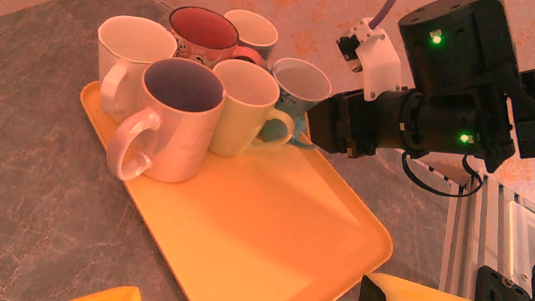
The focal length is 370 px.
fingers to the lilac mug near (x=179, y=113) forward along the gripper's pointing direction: 25.7 centimeters.
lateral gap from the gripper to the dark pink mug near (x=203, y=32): 5.9 centimeters left.
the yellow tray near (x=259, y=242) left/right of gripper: Right.
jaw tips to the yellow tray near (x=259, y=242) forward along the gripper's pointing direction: 26.6 centimeters.
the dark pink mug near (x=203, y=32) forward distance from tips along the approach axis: 41.1 centimeters.
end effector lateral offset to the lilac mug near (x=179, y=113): 6.6 centimeters left.
